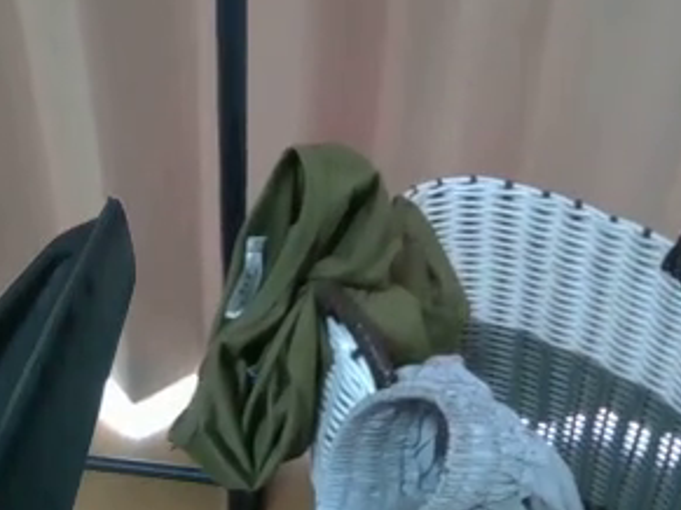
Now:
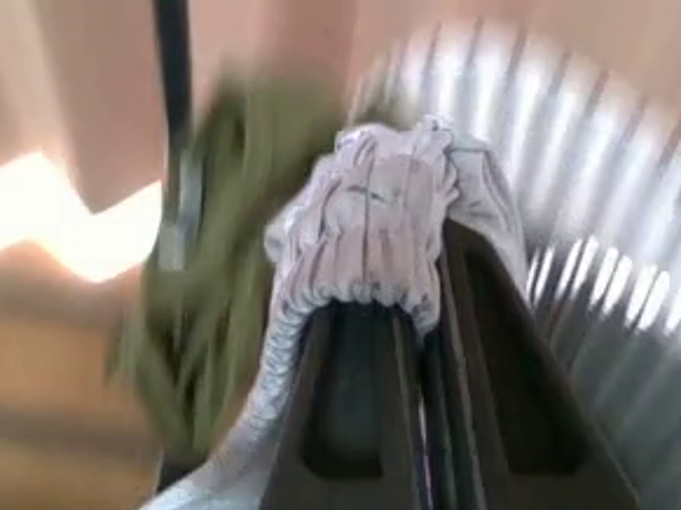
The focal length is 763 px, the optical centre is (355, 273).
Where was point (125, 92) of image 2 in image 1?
[170, 284]
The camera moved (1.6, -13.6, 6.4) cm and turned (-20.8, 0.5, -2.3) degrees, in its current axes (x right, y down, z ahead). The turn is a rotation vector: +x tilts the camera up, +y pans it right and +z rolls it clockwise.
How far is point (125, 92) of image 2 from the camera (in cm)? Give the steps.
In image 1: (170, 284)
Lens distortion: small
Corrected for the turn = (170, 284) rotated by (20.8, -0.5, 2.3) degrees = (156, -13)
Disparity in y = -13 - 92 = -105 px
Pixels from centre = -13 - 273 = -286 px
Depth = (focal length · move down - pixels from centre · move ahead) / disparity = (763 · (-13.6) - (-286) · 6.4) / (-105) = (-10376.8 - (-1830.4)) / (-105) = -8546.4 / (-105) = 81.4 cm
